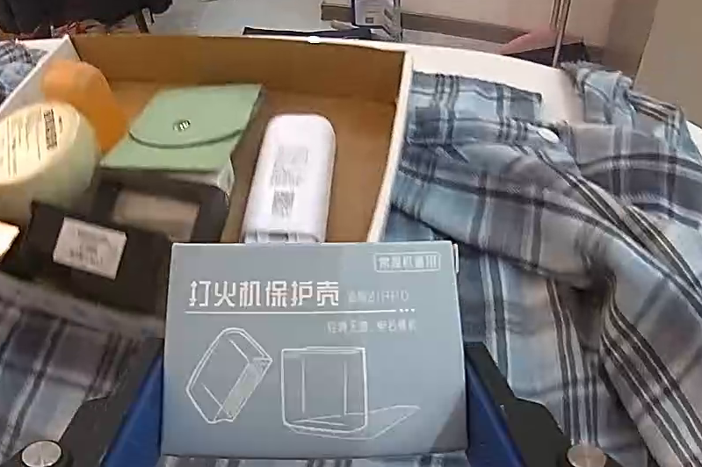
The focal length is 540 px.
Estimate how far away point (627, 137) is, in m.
0.254
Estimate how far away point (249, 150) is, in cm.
30.5
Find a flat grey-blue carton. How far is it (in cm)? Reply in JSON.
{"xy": [310, 344], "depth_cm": 10.7}
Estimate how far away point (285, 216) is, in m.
0.254
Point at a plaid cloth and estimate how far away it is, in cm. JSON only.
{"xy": [530, 239], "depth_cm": 23.8}
